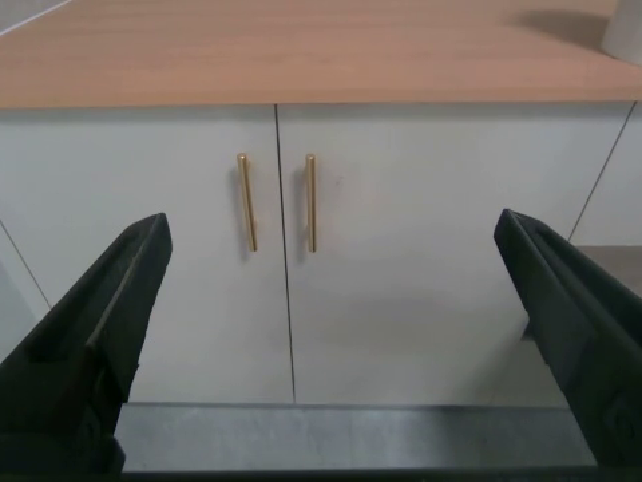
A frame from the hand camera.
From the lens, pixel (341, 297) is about 73.2 cm away.
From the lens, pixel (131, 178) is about 56.0 cm away.
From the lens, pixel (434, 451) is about 100.5 cm away.
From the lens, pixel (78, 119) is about 50.2 cm away.
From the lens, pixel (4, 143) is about 52.1 cm away.
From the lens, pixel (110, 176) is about 55.6 cm away.
